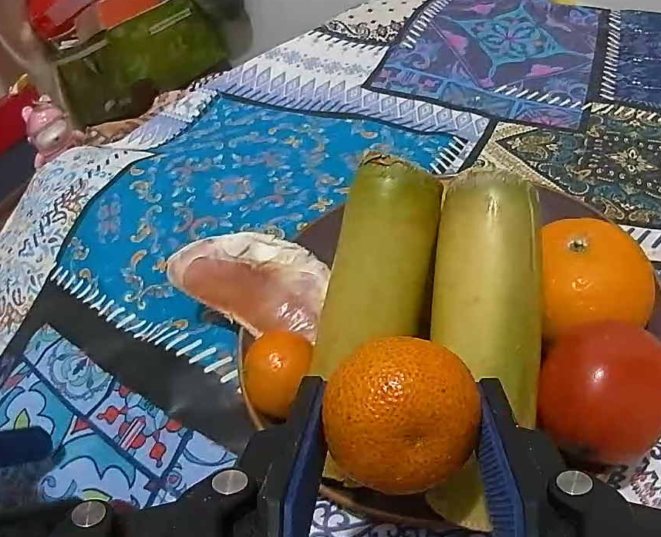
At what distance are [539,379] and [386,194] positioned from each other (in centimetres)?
7.8

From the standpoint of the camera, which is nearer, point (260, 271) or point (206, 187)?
point (260, 271)

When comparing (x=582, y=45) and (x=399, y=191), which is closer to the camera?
(x=399, y=191)

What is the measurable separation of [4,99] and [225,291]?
985 millimetres

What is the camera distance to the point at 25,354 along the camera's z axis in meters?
0.272

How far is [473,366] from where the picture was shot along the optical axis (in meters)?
0.135

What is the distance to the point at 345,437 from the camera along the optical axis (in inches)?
4.00

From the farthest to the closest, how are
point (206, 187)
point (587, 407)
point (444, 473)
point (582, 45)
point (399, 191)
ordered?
1. point (582, 45)
2. point (206, 187)
3. point (399, 191)
4. point (587, 407)
5. point (444, 473)

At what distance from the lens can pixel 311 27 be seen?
1408 millimetres

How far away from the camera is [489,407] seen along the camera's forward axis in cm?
10.1

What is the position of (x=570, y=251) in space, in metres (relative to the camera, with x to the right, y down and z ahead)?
(0.091, -0.007, 0.165)

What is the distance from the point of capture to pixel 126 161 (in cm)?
36.4

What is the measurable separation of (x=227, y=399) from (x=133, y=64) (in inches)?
54.04

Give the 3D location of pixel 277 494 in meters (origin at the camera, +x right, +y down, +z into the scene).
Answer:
(-0.010, 0.039, 0.076)

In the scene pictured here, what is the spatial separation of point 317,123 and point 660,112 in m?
0.307

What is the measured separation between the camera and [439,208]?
159 mm

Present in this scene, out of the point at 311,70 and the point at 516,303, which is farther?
the point at 311,70

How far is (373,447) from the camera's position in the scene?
0.098 meters

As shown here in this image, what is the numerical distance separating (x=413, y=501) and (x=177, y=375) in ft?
0.446

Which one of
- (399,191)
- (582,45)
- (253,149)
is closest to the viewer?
(399,191)

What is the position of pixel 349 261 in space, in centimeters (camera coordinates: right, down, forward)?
(0.6, -0.2, 16.0)

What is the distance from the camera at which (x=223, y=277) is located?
223 millimetres

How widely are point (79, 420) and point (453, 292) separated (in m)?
0.207
